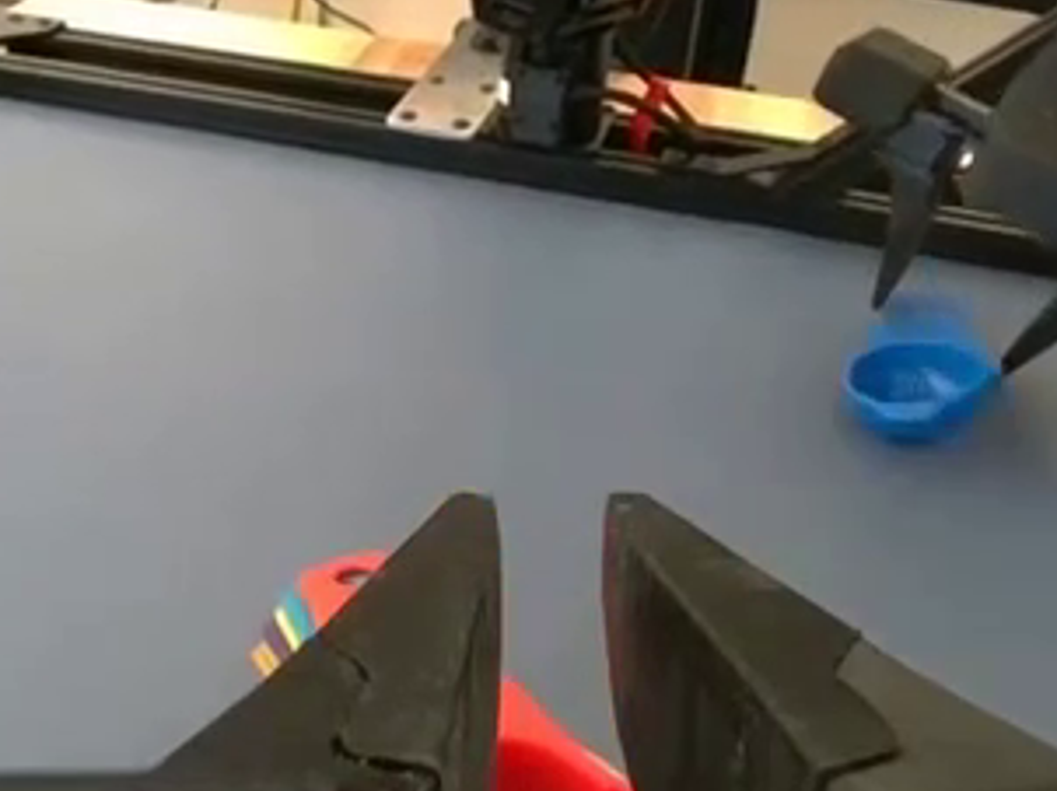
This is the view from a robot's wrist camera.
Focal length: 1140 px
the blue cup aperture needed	5 cm
